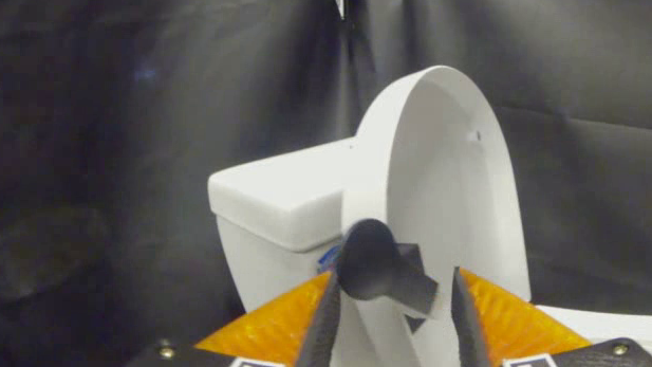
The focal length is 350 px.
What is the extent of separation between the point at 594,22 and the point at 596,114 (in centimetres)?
21.5

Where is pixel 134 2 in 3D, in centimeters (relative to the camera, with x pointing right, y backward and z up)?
(-33.2, -42.3, 30.7)

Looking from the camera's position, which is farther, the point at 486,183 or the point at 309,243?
the point at 486,183

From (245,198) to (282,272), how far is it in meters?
0.068

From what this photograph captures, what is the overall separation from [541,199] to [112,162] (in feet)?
2.647

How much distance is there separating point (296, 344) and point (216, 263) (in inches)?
19.99

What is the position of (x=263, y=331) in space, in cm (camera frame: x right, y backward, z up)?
(-2.3, -10.3, -5.5)

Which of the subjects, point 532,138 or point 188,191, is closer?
point 188,191

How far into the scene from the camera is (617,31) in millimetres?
413

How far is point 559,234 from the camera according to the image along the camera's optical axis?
62.1 cm

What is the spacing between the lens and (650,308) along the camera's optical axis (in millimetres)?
476

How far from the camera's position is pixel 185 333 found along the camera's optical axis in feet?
1.739

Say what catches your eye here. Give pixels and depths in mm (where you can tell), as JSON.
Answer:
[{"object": "black cloth wall", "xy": [137, 70], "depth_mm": 454}, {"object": "black knob handle", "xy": [373, 261]}, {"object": "tank", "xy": [281, 201], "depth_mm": 222}]

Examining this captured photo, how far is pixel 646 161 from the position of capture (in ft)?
1.451

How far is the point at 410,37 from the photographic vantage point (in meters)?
0.696

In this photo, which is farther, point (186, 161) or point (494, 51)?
point (494, 51)

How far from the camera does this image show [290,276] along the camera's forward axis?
0.247 metres

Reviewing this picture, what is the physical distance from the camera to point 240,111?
55.8cm
